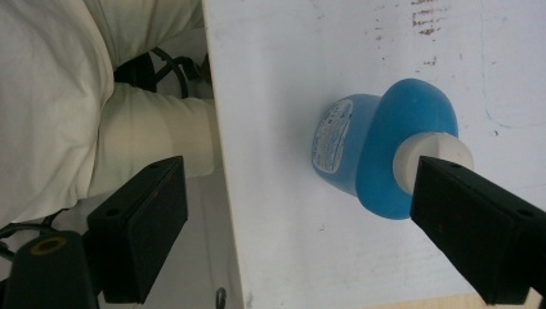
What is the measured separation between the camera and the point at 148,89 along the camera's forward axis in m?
0.551

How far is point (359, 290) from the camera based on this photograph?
33.0 cm

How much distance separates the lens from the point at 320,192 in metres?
0.319

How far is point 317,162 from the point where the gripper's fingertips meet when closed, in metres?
0.171

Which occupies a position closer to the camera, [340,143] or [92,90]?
[340,143]

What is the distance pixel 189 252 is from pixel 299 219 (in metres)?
0.796

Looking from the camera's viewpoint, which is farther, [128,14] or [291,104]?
[128,14]

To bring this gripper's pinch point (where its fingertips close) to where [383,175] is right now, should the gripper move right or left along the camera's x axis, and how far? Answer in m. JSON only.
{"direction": "right", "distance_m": 0.049}

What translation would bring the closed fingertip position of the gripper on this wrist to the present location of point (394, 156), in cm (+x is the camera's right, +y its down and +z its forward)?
(5.3, -0.5, 2.9)

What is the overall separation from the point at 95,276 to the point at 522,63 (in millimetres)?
427

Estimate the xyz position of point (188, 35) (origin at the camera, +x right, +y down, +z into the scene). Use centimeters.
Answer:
(-27.5, -38.9, 91.4)

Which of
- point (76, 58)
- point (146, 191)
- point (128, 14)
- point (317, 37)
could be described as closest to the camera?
point (146, 191)

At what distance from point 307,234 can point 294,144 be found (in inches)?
4.13

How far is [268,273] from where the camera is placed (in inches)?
12.77

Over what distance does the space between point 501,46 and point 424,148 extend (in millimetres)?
291

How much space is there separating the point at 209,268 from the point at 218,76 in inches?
34.33

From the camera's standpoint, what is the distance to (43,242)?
0.061m

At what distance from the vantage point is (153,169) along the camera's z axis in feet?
0.287

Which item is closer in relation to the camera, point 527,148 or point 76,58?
point 527,148

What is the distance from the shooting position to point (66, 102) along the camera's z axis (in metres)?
0.359

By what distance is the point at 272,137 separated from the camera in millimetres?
312

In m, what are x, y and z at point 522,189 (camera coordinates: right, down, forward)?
(0.293, 0.042, 0.326)

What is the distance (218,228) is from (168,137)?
0.622 metres

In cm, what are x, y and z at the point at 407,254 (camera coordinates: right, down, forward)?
(15.9, 11.8, 32.9)

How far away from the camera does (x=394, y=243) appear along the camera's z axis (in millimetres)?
327

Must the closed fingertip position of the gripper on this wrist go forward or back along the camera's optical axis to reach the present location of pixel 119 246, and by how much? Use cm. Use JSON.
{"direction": "back", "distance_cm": 4.9}

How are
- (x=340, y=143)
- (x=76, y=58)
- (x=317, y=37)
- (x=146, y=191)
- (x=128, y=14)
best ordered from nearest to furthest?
(x=146, y=191) < (x=340, y=143) < (x=317, y=37) < (x=76, y=58) < (x=128, y=14)
